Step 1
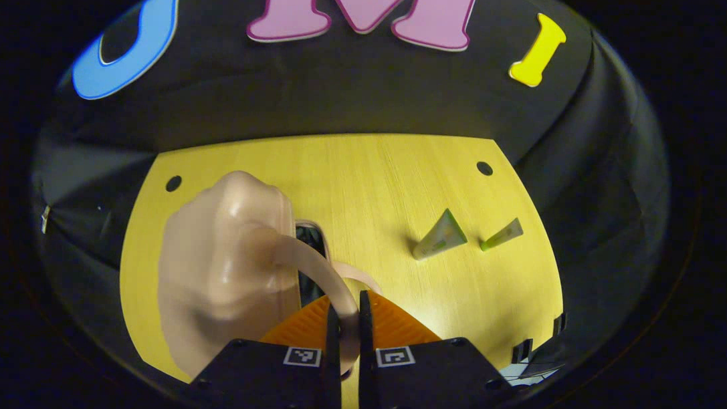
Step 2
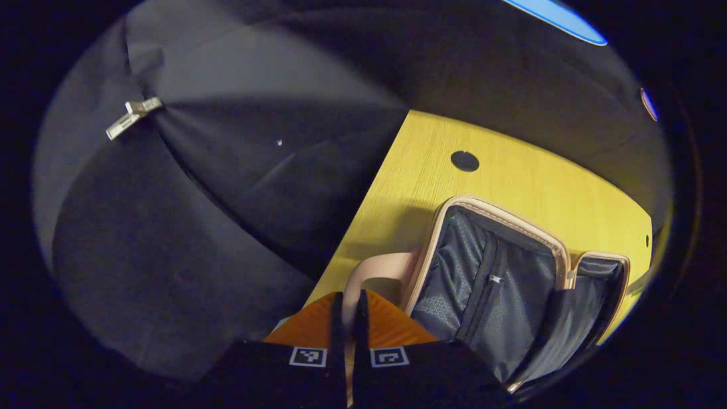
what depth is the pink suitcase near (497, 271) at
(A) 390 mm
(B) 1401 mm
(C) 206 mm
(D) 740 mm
(C) 206 mm

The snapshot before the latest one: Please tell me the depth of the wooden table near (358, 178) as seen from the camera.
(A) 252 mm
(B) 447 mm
(B) 447 mm

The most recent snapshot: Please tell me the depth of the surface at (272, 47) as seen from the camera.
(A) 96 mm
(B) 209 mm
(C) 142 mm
(B) 209 mm

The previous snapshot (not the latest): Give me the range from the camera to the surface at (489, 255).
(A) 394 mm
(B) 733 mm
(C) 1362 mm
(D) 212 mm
(A) 394 mm

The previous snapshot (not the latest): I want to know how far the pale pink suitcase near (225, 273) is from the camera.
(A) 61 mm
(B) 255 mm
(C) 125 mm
(C) 125 mm

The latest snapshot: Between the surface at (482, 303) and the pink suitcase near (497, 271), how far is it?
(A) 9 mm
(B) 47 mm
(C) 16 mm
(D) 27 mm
(B) 47 mm

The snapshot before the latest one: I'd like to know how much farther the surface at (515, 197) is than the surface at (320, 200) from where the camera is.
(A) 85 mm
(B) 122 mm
(A) 85 mm

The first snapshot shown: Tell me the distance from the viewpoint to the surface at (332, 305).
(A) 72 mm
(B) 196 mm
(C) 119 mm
(C) 119 mm

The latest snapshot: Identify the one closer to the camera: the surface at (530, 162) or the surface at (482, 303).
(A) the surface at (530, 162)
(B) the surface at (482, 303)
(B) the surface at (482, 303)

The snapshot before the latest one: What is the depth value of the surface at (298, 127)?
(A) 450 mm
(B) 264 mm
(A) 450 mm

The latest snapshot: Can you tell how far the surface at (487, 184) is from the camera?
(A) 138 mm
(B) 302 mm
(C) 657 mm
(B) 302 mm

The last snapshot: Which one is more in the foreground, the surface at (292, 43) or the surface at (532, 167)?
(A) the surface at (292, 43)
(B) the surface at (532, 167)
(A) the surface at (292, 43)

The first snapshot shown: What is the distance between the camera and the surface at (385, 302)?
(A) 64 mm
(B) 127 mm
(B) 127 mm

